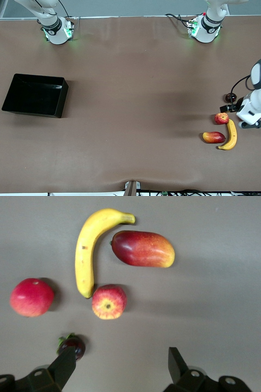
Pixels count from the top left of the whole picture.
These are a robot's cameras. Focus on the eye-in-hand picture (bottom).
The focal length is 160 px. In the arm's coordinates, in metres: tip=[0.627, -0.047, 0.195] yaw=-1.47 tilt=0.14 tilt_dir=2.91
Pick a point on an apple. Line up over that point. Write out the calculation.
Apple: at (108, 302)
Where the gripper would land: (131, 303)
Error right in the picture ≈ -0.039 m
Error up in the picture ≈ 0.020 m
Picture right, in the arm's axes = (cos(yaw), sin(yaw)) = (cos(-1.47), sin(-1.47)) = (0.101, -0.995)
Picture up, in the arm's axes = (-sin(yaw), cos(yaw)) = (0.995, 0.101)
Move = error right × picture right + error up × picture up = -0.039 × (0.101, -0.995) + 0.020 × (0.995, 0.101) = (0.016, 0.041) m
Target = tip + move = (0.627, -0.047) + (0.016, 0.041) = (0.643, -0.006) m
Distance to move = √(0.016² + 0.041²) = 0.044 m
Lined up already (within 0.02 m)? 0.044 ≥ 0.02, so no
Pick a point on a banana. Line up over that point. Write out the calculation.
Banana: at (87, 248)
Where the gripper would land: (131, 303)
Error right in the picture ≈ -0.078 m
Error up in the picture ≈ 0.118 m
Picture right, in the arm's axes = (cos(yaw), sin(yaw)) = (cos(-1.47), sin(-1.47)) = (0.101, -0.995)
Picture up, in the arm's axes = (-sin(yaw), cos(yaw)) = (0.995, 0.101)
Move = error right × picture right + error up × picture up = -0.078 × (0.101, -0.995) + 0.118 × (0.995, 0.101) = (0.110, 0.090) m
Target = tip + move = (0.627, -0.047) + (0.110, 0.090) = (0.737, 0.043) m
Distance to move = √(0.110² + 0.090²) = 0.142 m
Lined up already (within 0.02 m)? 0.142 ≥ 0.02, so no
